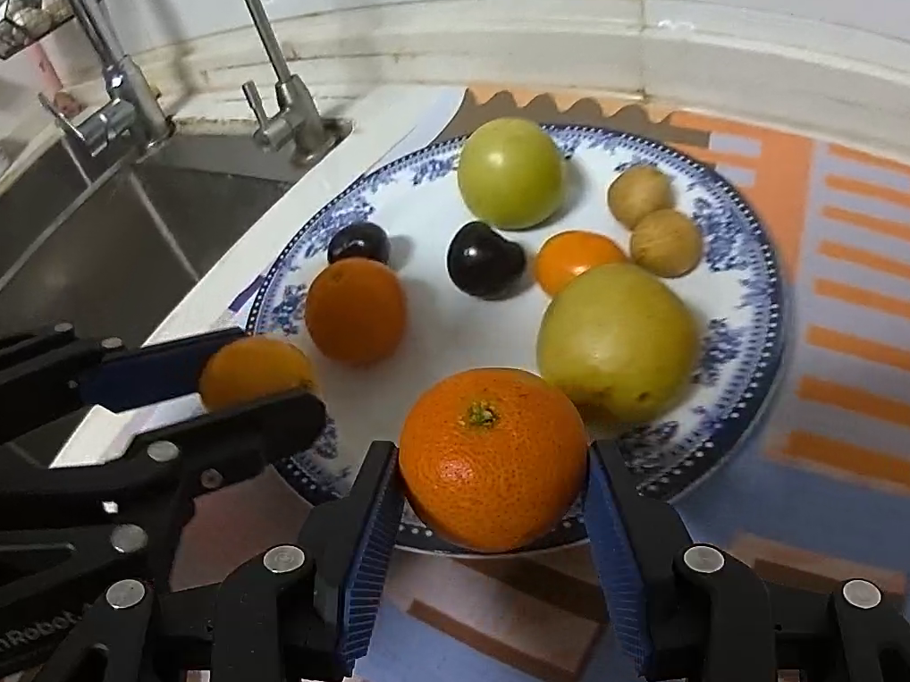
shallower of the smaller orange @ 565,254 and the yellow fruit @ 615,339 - the yellow fruit
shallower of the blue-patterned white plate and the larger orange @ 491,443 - the larger orange
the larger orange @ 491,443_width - 3.9 cm
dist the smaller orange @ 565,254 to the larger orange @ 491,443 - 10.2 cm
